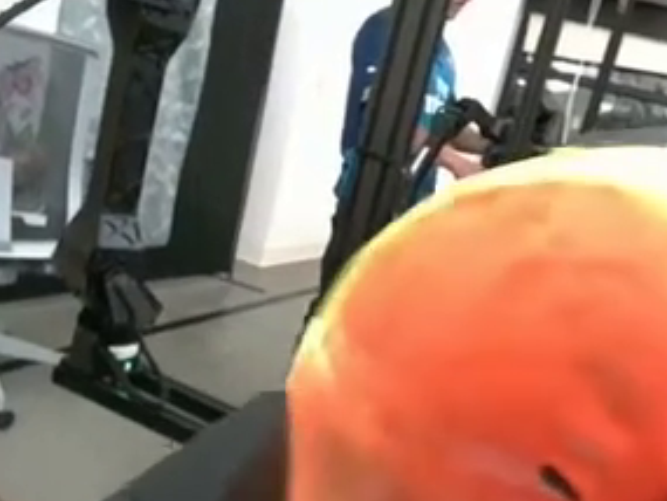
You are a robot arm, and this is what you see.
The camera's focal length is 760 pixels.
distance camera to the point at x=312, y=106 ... 153.6in
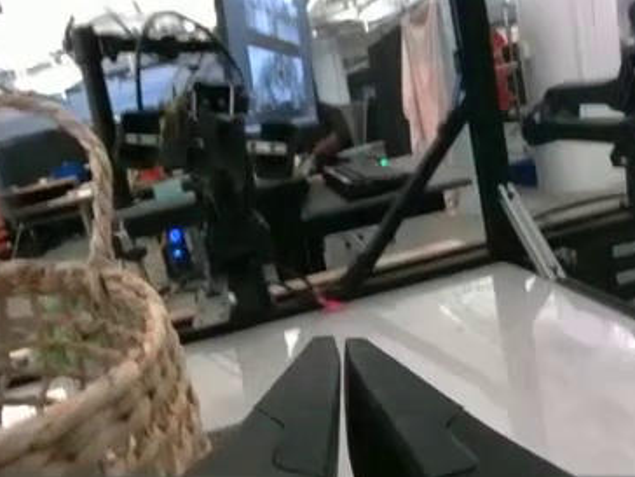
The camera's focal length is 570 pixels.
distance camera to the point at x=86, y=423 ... 7.4in
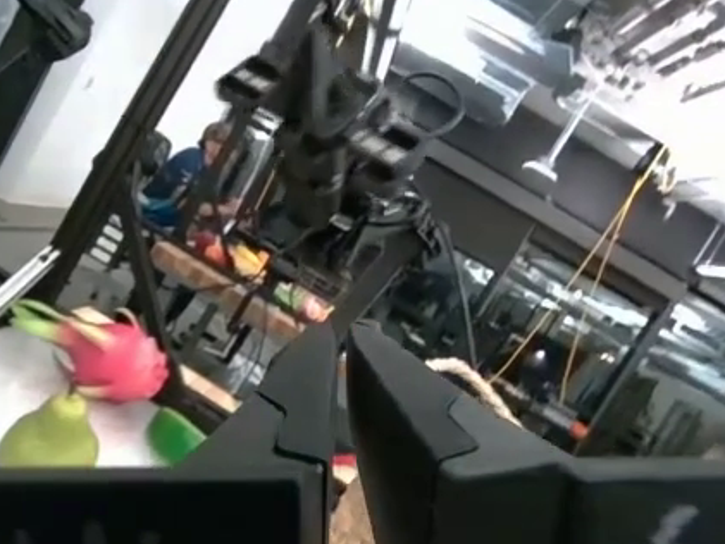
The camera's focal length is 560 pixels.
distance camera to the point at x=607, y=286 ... 163.2in
